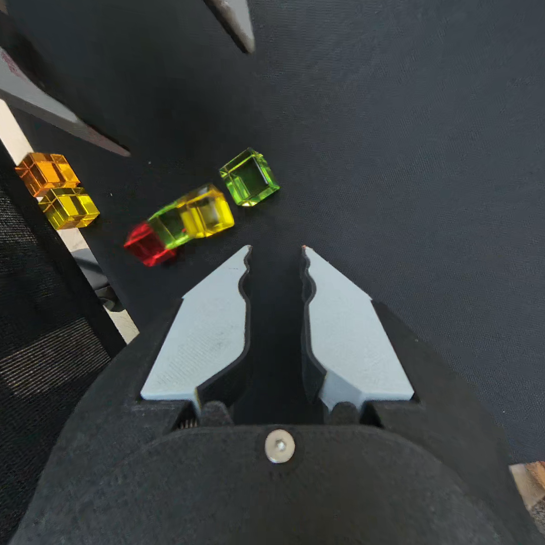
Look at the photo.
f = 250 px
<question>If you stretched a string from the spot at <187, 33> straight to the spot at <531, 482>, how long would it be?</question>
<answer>1.116m.</answer>
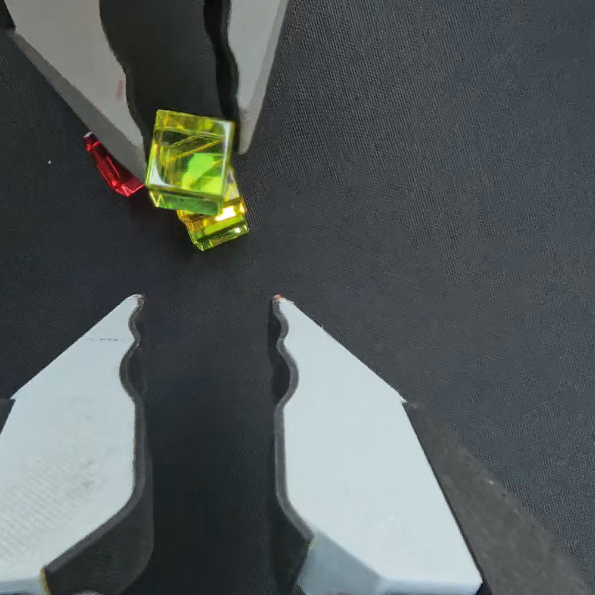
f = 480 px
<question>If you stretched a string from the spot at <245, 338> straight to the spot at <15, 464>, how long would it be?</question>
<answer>0.152m.</answer>
